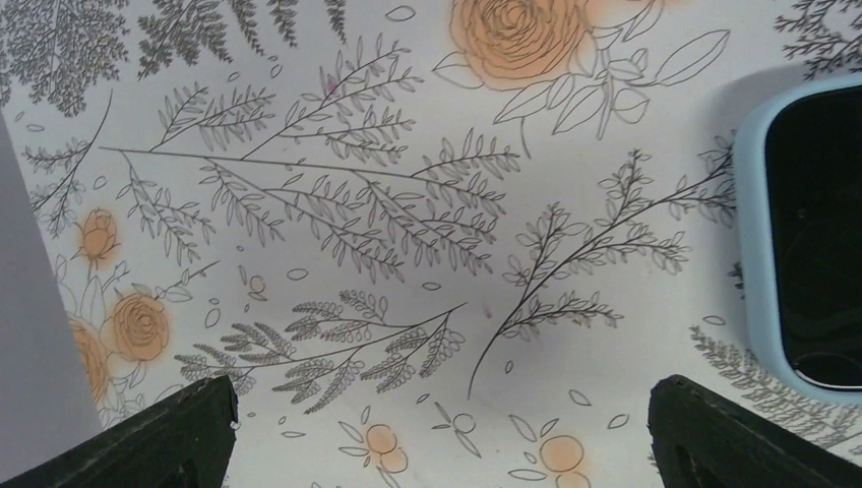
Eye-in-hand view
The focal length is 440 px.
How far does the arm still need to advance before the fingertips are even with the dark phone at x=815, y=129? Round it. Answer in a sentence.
Counting only the direction the gripper points, the dark phone at x=815, y=129 is ahead of the jaw tips by 3 cm.

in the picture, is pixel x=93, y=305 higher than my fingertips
Yes.

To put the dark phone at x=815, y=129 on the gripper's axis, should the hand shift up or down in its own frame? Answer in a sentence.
In the tool frame, pointing straight at the dark phone at x=815, y=129 requires the gripper to move up.

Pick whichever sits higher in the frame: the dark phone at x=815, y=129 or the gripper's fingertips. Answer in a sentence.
The dark phone at x=815, y=129 is higher in the frame.

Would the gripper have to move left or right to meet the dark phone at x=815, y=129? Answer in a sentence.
In this image, the dark phone at x=815, y=129 sits on the gripper's right.

